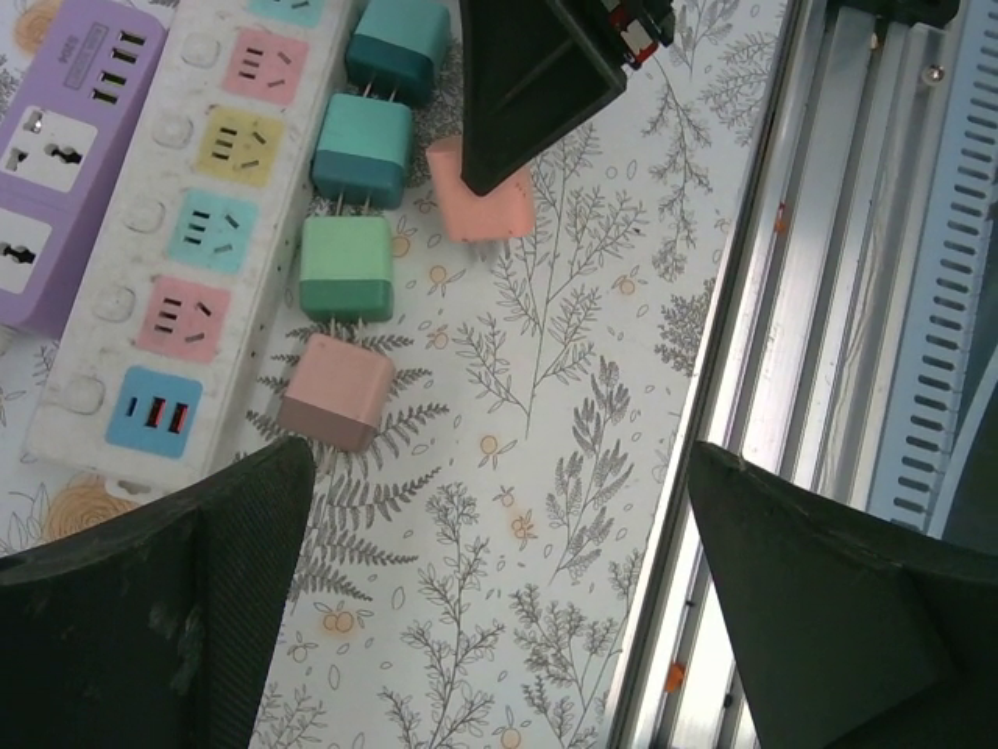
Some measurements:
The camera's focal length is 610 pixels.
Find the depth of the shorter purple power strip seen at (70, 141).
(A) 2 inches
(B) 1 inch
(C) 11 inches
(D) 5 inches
(C) 11 inches
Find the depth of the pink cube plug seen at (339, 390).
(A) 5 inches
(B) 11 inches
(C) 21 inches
(B) 11 inches
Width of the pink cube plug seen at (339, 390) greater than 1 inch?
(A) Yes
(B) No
(A) Yes
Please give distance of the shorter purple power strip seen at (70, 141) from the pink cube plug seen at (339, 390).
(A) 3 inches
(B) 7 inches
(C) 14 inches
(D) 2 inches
(B) 7 inches
